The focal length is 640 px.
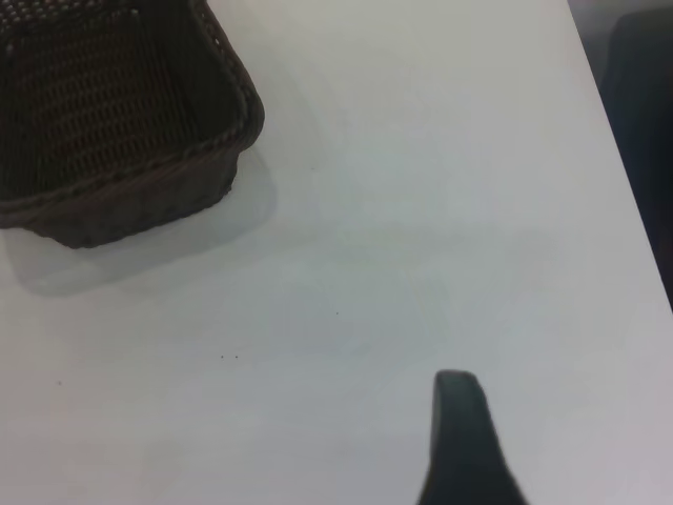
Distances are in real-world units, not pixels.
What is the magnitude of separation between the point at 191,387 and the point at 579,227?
324 mm

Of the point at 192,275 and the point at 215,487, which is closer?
the point at 215,487

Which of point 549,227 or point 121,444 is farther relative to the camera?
point 549,227

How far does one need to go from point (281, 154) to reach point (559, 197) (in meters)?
0.233

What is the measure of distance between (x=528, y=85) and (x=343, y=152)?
7.52 inches

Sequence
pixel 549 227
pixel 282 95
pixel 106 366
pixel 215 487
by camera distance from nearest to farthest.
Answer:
pixel 215 487 → pixel 106 366 → pixel 549 227 → pixel 282 95

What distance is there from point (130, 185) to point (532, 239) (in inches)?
12.01

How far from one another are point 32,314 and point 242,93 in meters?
0.214

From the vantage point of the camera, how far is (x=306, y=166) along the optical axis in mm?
532

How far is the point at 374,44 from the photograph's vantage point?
610 millimetres

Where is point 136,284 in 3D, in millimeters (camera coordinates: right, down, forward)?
(-142, 20, 469)

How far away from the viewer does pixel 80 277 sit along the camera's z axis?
470 mm

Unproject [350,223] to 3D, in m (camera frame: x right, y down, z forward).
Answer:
(0.016, -0.027, 0.506)

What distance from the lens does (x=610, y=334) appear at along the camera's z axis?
46.9 centimetres

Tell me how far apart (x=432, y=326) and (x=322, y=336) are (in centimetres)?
8.1

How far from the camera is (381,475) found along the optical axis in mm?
410

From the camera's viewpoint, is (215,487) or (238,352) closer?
(215,487)

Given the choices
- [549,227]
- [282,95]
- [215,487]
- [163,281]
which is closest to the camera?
[215,487]

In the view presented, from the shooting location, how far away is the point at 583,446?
0.426 metres

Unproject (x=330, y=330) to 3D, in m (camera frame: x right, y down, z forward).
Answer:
(0.000, 0.052, 0.458)

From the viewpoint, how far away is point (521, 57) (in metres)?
0.611

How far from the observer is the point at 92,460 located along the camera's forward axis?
0.405 m

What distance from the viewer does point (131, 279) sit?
0.471 meters
